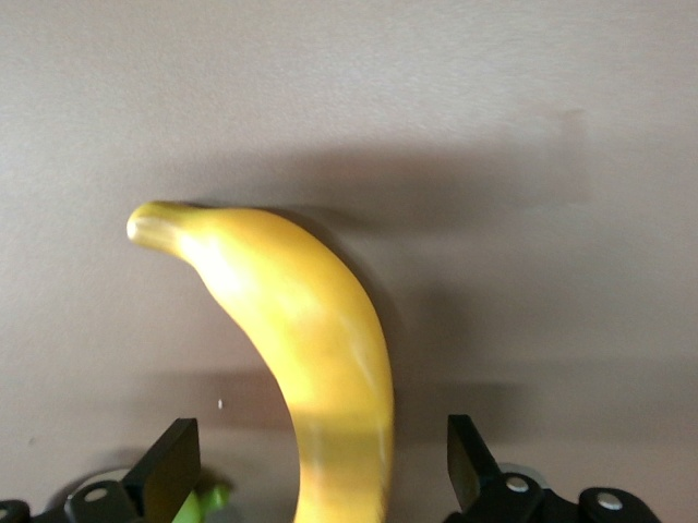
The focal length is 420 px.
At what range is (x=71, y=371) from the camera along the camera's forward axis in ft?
0.587

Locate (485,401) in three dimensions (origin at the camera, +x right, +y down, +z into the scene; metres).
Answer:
(0.050, 0.051, 0.159)

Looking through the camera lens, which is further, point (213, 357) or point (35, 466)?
point (35, 466)

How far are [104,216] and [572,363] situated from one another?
179 mm

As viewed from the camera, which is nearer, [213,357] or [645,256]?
[645,256]

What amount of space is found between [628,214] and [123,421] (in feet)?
0.694

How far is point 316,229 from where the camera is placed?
148mm

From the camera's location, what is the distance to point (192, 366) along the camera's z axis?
0.171 meters

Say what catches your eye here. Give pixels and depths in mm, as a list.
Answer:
- banana (307,349): 127 mm

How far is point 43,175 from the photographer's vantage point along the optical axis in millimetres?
155

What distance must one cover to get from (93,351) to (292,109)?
129 millimetres

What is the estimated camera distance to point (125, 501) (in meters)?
0.100

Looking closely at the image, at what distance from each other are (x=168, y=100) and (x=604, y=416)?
0.627 feet

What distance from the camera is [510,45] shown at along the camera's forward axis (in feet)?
0.406

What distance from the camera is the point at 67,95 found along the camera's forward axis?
145 mm

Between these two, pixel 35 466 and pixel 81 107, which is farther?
pixel 35 466

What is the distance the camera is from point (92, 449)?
0.190 meters

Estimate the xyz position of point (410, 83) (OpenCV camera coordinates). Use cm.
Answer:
(1.8, -5.7, 13.1)
